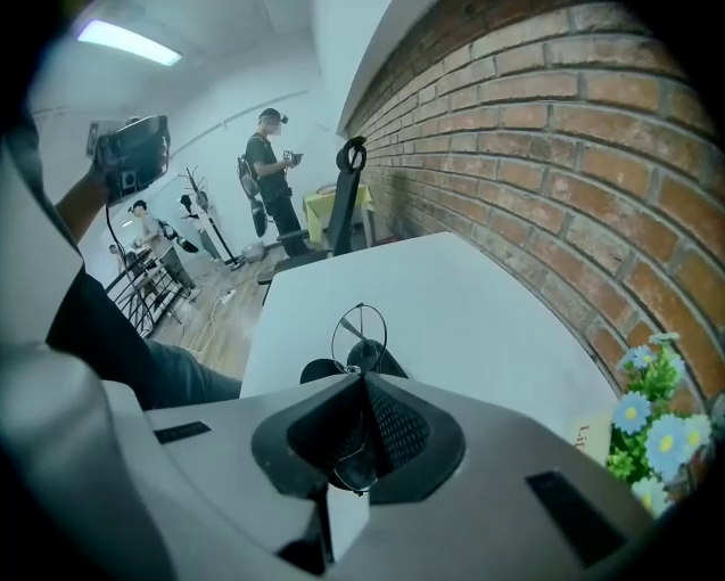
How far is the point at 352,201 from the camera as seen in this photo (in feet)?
2.26

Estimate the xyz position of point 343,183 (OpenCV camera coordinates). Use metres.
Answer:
(-0.104, -0.567, 0.830)

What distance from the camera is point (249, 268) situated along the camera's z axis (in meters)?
2.36

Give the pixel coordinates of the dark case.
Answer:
(382, 359)

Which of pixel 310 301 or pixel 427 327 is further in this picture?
pixel 310 301

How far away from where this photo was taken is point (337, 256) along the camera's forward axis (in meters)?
0.53

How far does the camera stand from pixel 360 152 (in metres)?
0.72

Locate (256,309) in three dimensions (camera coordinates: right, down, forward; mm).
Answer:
(-1083, 191, 1598)

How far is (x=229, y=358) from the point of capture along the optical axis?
118.5cm

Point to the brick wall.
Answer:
(545,136)

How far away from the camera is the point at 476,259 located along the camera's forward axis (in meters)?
0.41

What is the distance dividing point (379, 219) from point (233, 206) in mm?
2358

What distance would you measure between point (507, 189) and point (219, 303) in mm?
2636

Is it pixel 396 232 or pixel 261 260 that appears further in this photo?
pixel 261 260

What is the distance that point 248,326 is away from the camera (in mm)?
1432

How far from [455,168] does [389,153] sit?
1.973 ft

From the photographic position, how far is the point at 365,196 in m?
1.58

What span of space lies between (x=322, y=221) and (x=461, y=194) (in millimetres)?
1393

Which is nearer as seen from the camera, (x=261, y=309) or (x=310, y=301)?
(x=310, y=301)
